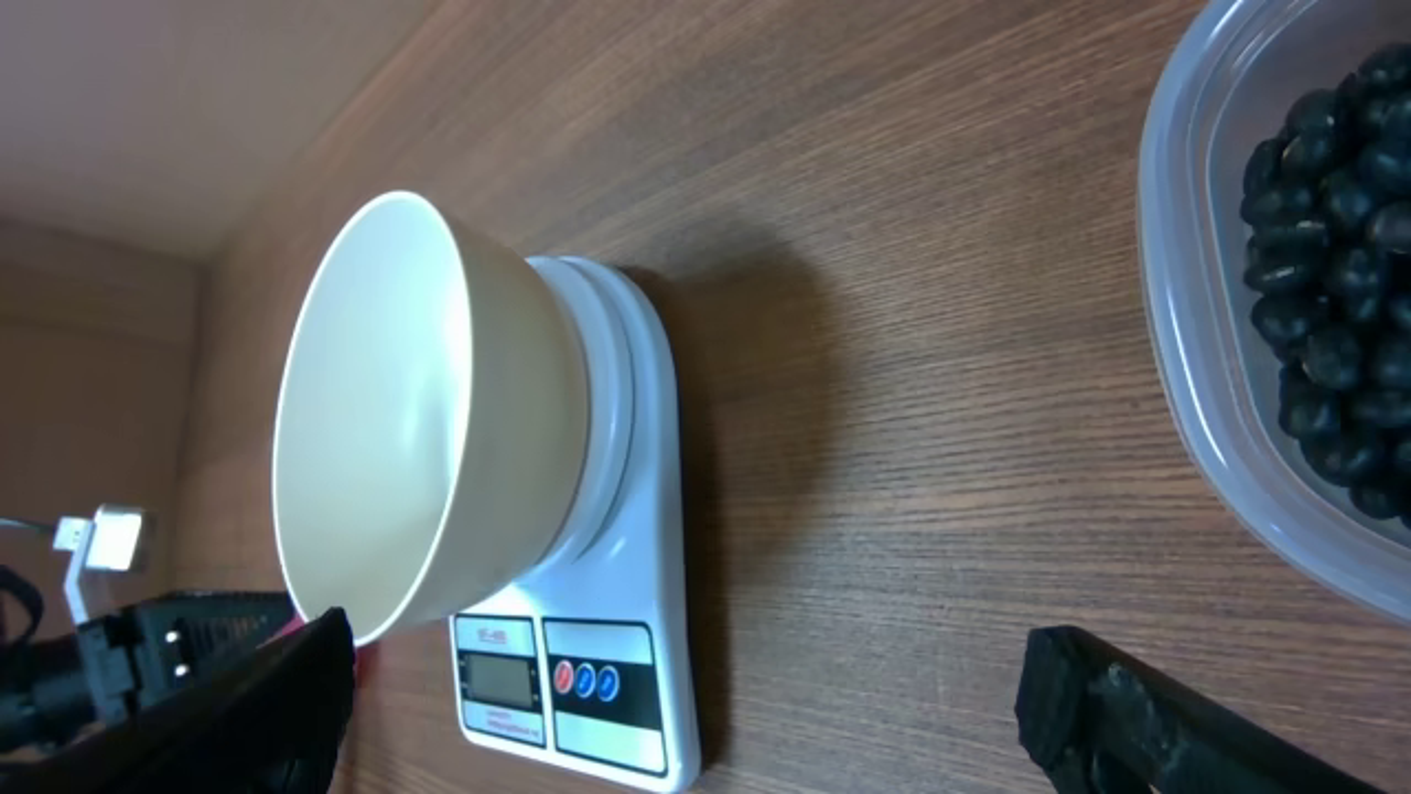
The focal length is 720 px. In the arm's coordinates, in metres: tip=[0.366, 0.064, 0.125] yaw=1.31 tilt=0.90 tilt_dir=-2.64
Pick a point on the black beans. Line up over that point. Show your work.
Black beans: at (1334, 290)
Where the gripper would land: (1025, 590)
Error right in the picture ~ 0.071 m
Error up in the picture ~ 0.058 m
Picture right, in the arm's axes = (cos(yaw), sin(yaw)) = (cos(1.31), sin(1.31)) = (0.258, 0.966)
Picture up, in the arm's axes = (-sin(yaw), cos(yaw)) = (-0.966, 0.258)
Move = error right * picture right + error up * picture up = 0.071 * (0.258, 0.966) + 0.058 * (-0.966, 0.258) = (-0.038, 0.084) m
Goal = tip + move = (0.366, 0.064) + (-0.038, 0.084) = (0.328, 0.148) m
Distance to move = sqrt((-0.038)**2 + 0.084**2) = 0.092 m
Lined up before moving (within 0.02 m)? 0.092 >= 0.02, so no
